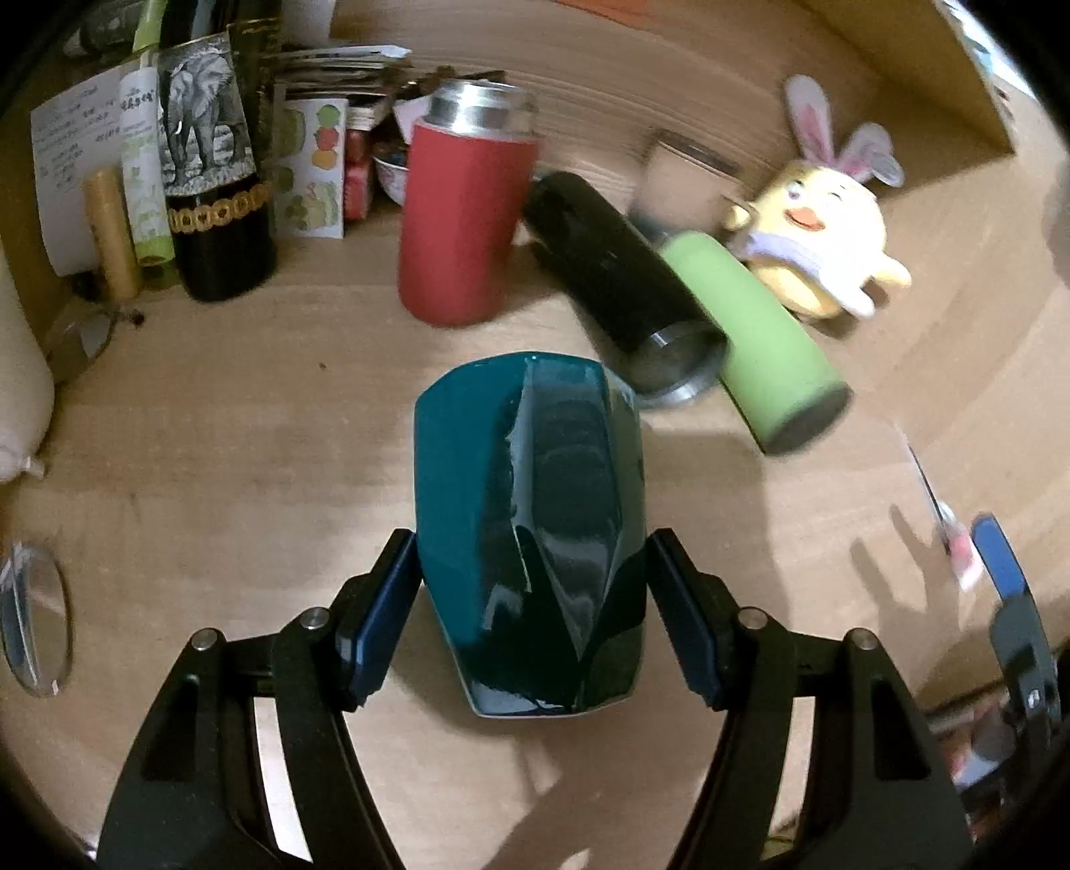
(1) Rebuilding this photo as paper cutout layers, should the yellow plush chick be placed behind the red flask at (462,214)?
a) yes
b) no
Solution: a)
(2) If rows were numbered upward starting from the bottom edge, which of the red flask at (462,214) or the glossy teal faceted cup would be in a lower-numbered row?
a) the glossy teal faceted cup
b) the red flask
Solution: a)
(3) Which way should I push the glossy teal faceted cup to get it farther from the yellow plush chick: right or left, from the camera's view?
a) right
b) left
Solution: b)
(4) Is the black flask at (622,288)'s pixel column index in the image higher than the yellow plush chick's?
a) yes
b) no
Solution: b)
